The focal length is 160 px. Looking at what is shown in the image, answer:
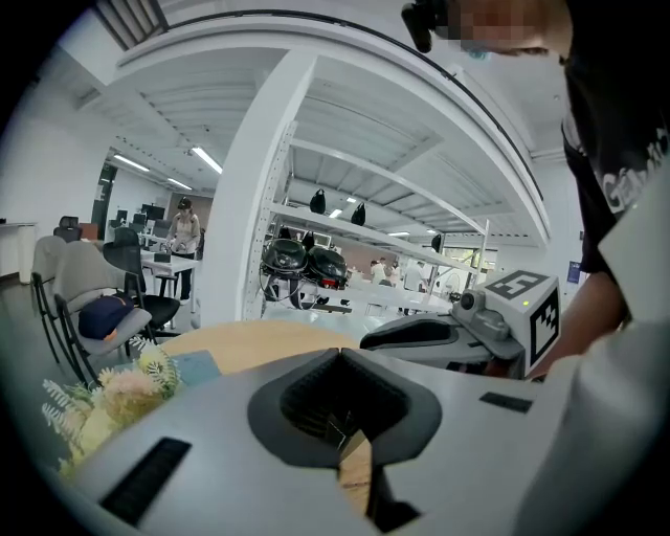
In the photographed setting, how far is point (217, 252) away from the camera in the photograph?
0.679 metres

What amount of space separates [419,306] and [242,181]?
1437mm

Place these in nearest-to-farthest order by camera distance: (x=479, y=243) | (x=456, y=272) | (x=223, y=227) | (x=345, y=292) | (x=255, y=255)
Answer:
(x=223, y=227), (x=255, y=255), (x=345, y=292), (x=479, y=243), (x=456, y=272)

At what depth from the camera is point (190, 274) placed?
1.651 m

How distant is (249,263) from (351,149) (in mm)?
2307

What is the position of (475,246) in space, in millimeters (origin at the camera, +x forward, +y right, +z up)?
(3982, 4288, 705)

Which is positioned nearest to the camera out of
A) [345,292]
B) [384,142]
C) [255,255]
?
[255,255]

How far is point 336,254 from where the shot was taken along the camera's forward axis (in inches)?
46.12

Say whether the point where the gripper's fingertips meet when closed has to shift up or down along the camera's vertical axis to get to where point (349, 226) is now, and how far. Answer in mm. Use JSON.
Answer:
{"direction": "up", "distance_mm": 313}

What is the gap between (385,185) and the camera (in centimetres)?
112.5

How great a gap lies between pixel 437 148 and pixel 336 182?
1.315m

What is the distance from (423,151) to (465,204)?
6.212ft

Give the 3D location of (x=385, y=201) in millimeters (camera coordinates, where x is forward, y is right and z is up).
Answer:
(1457, 473, 670)

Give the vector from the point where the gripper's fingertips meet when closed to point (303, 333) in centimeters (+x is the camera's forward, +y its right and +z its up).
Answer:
(34.1, -11.3, -14.1)

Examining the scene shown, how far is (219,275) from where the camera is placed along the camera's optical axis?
0.699m

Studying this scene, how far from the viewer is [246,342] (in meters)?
0.331

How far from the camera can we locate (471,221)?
1.188 meters

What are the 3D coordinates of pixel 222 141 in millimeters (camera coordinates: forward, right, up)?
(2067, -2144, 2372)

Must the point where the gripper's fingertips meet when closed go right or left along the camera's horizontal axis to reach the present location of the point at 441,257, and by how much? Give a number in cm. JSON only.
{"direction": "right", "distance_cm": 84.2}

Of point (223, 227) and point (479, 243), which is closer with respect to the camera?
point (223, 227)

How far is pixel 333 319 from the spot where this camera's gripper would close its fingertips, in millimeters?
1548

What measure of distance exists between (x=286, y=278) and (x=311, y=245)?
24.67 inches

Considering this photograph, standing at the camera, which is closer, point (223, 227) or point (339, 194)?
point (223, 227)

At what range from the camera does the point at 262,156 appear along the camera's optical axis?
65.6 cm

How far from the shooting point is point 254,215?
2.510 ft

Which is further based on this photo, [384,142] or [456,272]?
[456,272]

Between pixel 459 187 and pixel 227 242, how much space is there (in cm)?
329.0
